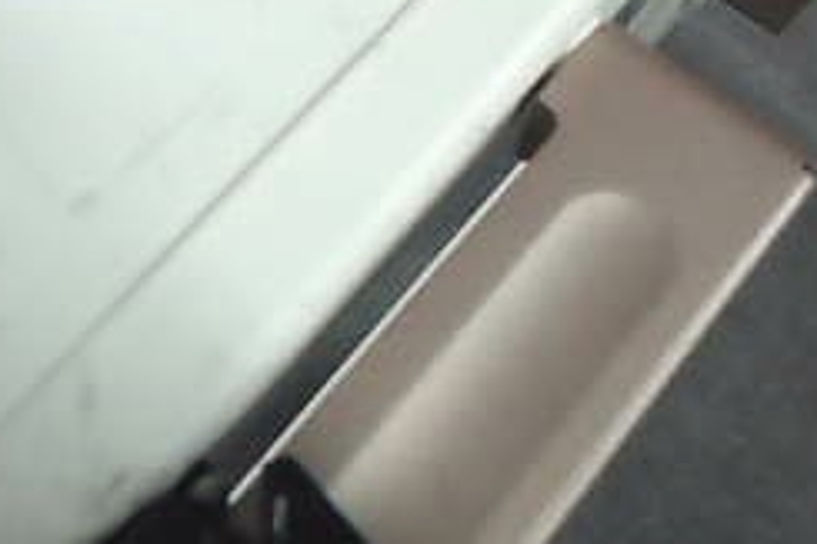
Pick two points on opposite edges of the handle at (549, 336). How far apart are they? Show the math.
True span: about 2.2 cm
Edges: (445, 260), (644, 407)
Span in the image = sqrt((644 - 445)^2 + (407 - 260)^2) = 247 px
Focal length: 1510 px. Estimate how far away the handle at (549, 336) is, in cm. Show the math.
Depth = focal length * true span / span in the image = 1510 * 2.2 / 247 = 13.4 cm
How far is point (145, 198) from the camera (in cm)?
12.3
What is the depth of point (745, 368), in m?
0.350
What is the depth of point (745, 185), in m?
0.147
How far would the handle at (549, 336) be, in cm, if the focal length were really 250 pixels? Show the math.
Depth = focal length * true span / span in the image = 250 * 2.2 / 247 = 2.2 cm
